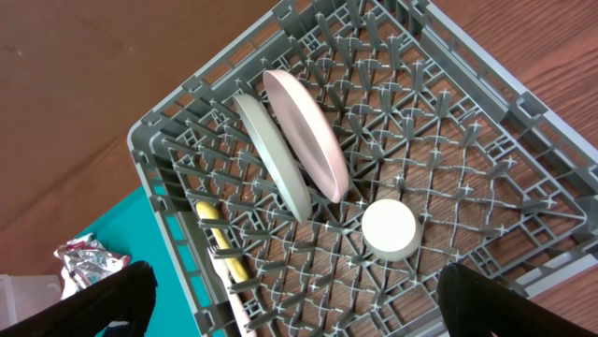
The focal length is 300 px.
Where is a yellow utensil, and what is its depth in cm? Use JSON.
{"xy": [206, 211], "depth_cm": 50.4}
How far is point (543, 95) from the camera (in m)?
0.41
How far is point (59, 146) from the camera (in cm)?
62.3
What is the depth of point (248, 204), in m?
0.49
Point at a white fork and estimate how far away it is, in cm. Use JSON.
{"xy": [241, 317], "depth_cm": 44.8}
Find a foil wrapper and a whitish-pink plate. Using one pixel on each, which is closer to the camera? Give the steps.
Foil wrapper: pixel (92, 263), depth ≈ 55.8 cm
Whitish-pink plate: pixel (302, 120), depth ≈ 30.5 cm
Depths: 30.5 < 55.8
Answer: whitish-pink plate
